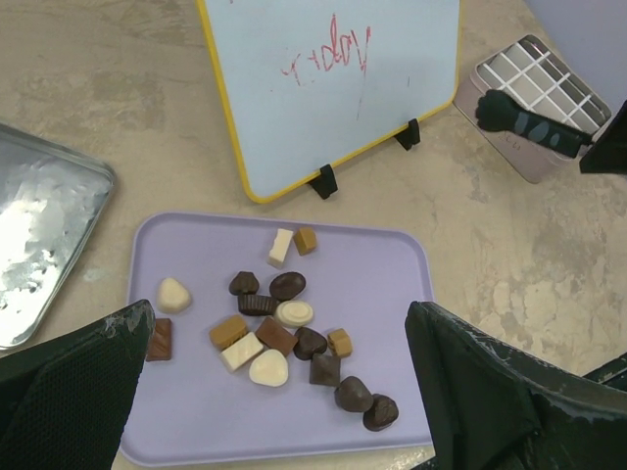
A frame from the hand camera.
depth of the pale pink gridded box at [536, 82]:
60.9 cm
the lavender tray at [369, 284] range from camera:
44.8 cm
estimated depth of the yellow-framed whiteboard at [330, 88]:
42.6 cm
pixel [68, 320] z-depth:
35.0 cm
Euclidean distance the lavender tray at [369, 284] to the pale pink gridded box at [536, 82]:
41.2 cm
camera range to pixel [360, 159]:
51.9 cm
